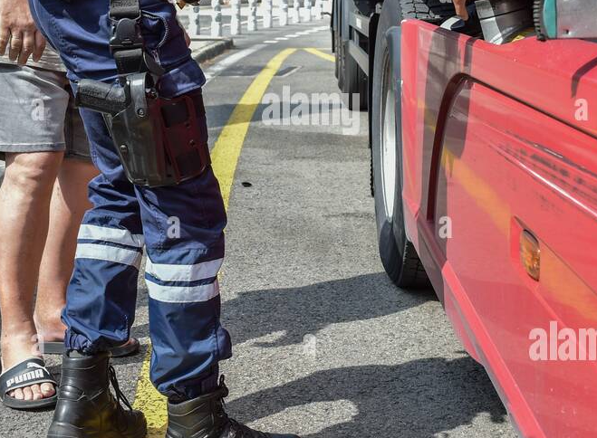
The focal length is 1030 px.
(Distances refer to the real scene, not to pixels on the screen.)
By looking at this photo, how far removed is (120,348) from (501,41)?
5.71 ft

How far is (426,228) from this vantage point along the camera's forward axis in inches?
125

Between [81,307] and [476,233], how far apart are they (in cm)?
104

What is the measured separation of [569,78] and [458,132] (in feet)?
3.03

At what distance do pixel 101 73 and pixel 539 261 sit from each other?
1184 millimetres

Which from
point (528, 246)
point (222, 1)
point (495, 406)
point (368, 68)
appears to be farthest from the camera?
point (222, 1)

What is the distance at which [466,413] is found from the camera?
299 centimetres

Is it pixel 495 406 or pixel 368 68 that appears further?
pixel 368 68

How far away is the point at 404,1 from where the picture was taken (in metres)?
3.77

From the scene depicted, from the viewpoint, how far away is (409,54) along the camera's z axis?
11.0ft

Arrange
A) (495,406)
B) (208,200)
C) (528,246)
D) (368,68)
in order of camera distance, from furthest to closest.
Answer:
(368,68) → (495,406) → (208,200) → (528,246)

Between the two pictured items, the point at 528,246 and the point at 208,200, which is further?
the point at 208,200

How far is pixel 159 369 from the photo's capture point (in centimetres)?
254

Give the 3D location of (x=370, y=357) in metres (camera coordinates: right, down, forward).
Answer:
(0.23, 0.45, 3.41)

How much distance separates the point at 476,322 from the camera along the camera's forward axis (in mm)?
2455

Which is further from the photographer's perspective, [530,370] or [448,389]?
[448,389]

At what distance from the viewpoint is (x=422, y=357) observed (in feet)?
11.2

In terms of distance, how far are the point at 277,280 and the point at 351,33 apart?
2.44 m

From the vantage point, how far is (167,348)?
2.53m

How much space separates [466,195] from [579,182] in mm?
902

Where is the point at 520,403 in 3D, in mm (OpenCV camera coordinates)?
(442, 365, 2079)

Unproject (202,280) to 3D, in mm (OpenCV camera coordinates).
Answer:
(-229, 145, 2490)

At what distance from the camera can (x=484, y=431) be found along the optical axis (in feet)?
9.45
